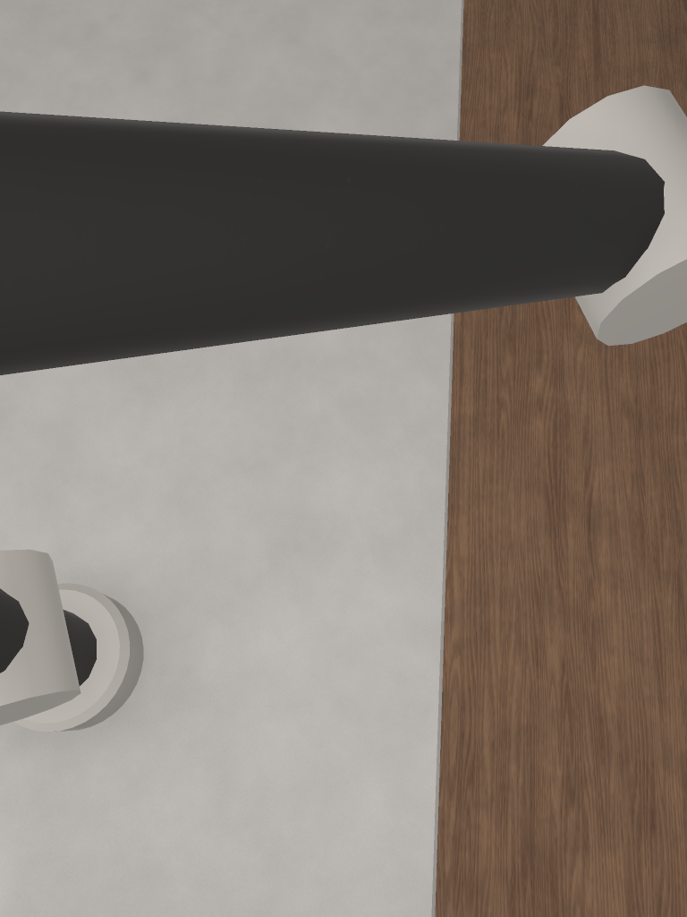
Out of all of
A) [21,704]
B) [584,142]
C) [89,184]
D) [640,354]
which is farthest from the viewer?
[640,354]

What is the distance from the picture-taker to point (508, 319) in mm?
1421

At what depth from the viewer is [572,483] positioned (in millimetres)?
1309

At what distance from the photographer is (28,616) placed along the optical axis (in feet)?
0.965

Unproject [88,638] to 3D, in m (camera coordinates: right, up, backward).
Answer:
(-0.126, -0.088, -0.360)

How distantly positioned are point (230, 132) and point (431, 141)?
5.6 cm

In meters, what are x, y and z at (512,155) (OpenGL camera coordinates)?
(0.042, 0.076, -0.182)

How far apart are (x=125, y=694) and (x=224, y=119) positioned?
0.398 meters

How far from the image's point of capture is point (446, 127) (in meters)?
0.526

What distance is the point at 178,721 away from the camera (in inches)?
15.42

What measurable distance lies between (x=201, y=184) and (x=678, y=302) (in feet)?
0.574

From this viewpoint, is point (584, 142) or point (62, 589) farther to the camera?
point (62, 589)

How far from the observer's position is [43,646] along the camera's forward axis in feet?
0.962

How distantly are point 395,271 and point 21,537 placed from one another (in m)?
0.346

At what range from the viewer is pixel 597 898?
3.581ft

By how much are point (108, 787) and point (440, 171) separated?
0.352 meters

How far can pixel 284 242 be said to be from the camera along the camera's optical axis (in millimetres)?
137

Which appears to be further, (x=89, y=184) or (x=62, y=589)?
(x=62, y=589)

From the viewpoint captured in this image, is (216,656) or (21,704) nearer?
(21,704)

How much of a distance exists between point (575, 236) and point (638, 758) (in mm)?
1175

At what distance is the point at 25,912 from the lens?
362mm

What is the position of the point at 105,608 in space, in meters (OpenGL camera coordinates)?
(-0.123, -0.077, -0.377)

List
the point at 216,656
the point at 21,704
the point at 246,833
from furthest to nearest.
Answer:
the point at 216,656
the point at 246,833
the point at 21,704
